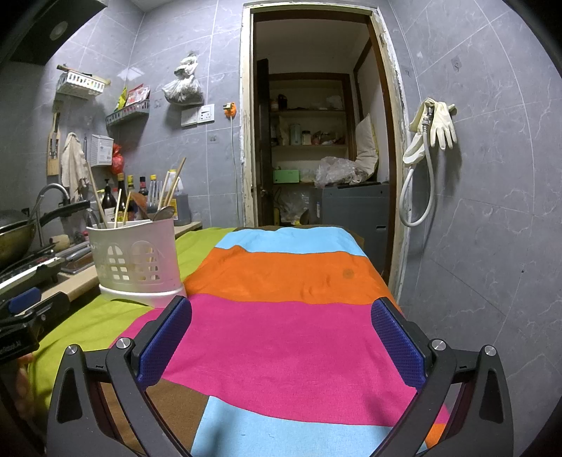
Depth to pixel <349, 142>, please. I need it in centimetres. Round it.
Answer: 192 cm or so.
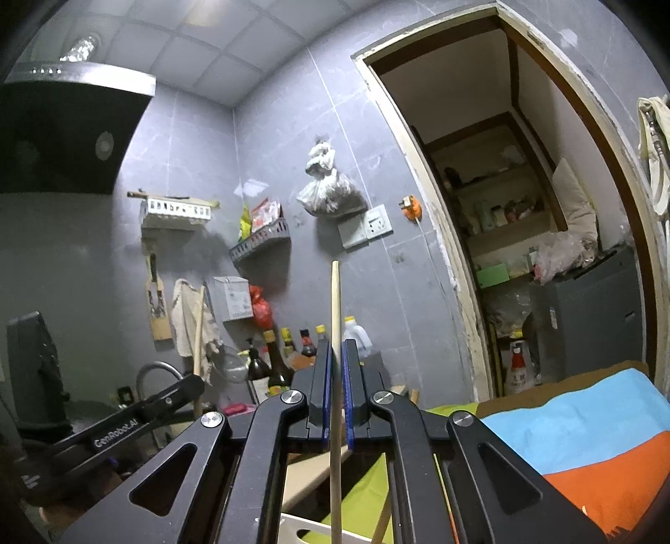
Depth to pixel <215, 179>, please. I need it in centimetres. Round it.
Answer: 103 cm or so.
